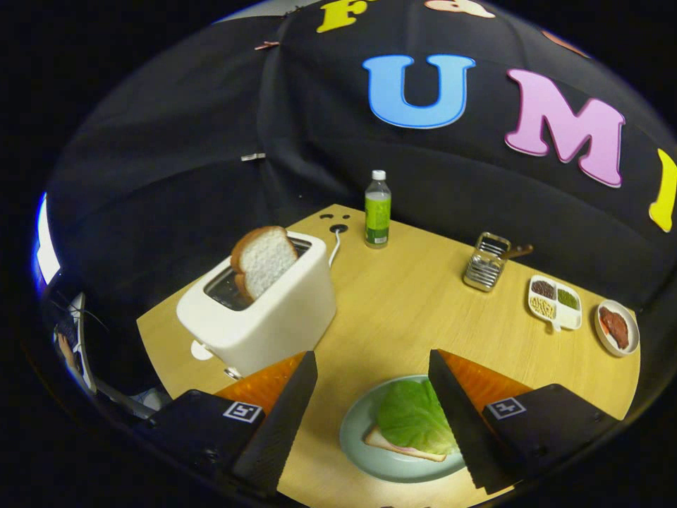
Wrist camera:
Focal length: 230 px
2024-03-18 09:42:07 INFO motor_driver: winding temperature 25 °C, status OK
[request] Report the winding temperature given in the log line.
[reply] The winding temperature is 25 °C.
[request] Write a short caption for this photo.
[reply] Robot gripper making a sandwich
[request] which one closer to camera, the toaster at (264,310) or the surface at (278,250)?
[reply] the toaster at (264,310)
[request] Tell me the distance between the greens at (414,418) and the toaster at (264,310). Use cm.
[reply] 22.2 centimetres
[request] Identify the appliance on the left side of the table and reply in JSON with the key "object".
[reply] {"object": "toaster"}
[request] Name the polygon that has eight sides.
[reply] An octagon
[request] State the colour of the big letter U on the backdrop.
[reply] The letter U is blue.
